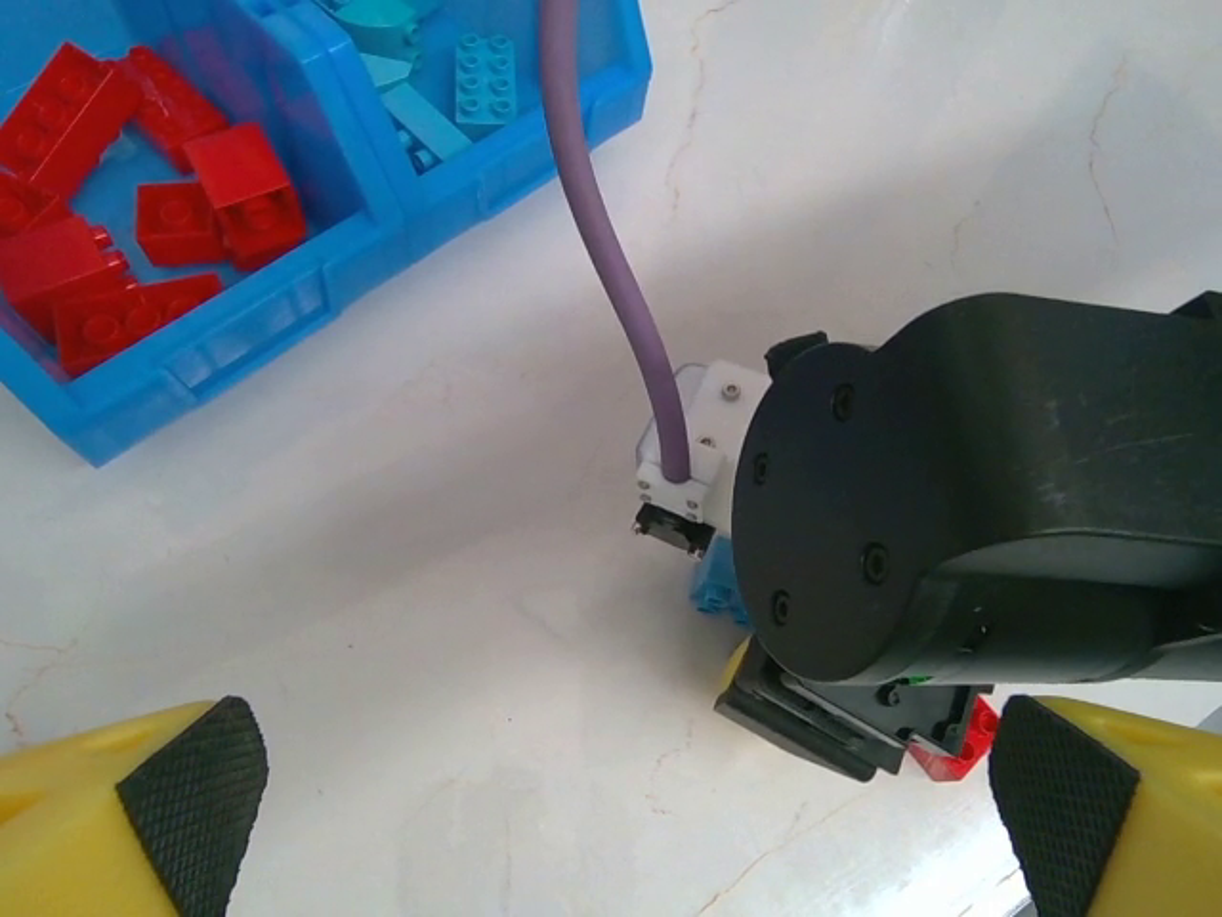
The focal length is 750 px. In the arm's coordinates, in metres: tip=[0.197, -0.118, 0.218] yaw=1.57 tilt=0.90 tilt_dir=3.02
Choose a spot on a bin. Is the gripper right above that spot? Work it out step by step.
Bin: pixel (480, 182)
Going straight down, the gripper lands at: (545, 790)
Offset right in the picture ≈ -0.039 m
Offset up in the picture ≈ 0.246 m
Picture right, in the arm's axes = (cos(yaw), sin(yaw)) = (cos(1.57), sin(1.57)) = (0.001, 1.000)
Picture up, in the arm's axes = (-sin(yaw), cos(yaw)) = (-1.000, 0.001)
Move = offset right × picture right + offset up × picture up = -0.039 × (0.001, 1.000) + 0.246 × (-1.000, 0.001) = (-0.246, -0.039) m
New position = tip + move = (0.197, -0.118) + (-0.246, -0.039) = (-0.049, -0.157) m
Length of the move = √((-0.246)² + (-0.039)²) = 0.249 m
Lined up (within 0.02 m)? 0.249 ≥ 0.02, so no
